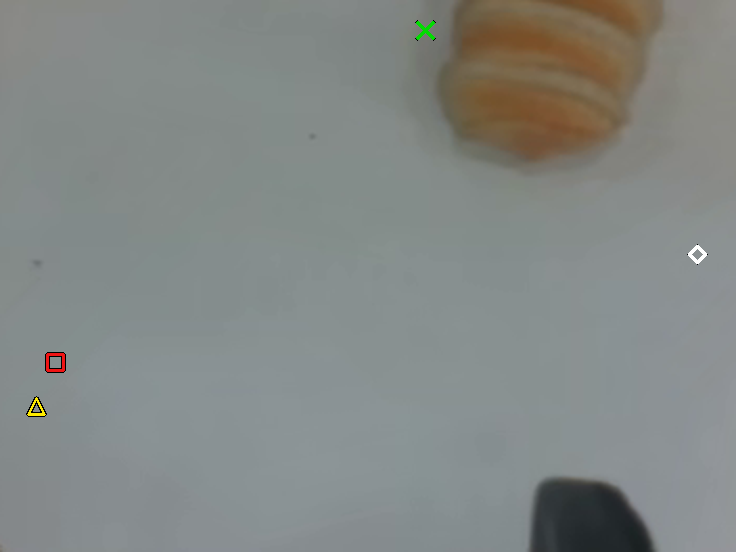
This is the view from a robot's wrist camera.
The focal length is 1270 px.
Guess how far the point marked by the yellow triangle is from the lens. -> Roughly 0.406 meters from the viewpoint.
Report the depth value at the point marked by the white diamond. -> Roughly 0.431 meters.
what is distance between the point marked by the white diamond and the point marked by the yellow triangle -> 0.222 meters or so.
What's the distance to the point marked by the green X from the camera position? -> I'd estimate 0.442 meters.
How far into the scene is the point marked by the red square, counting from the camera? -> It's roughly 0.410 meters from the lens.
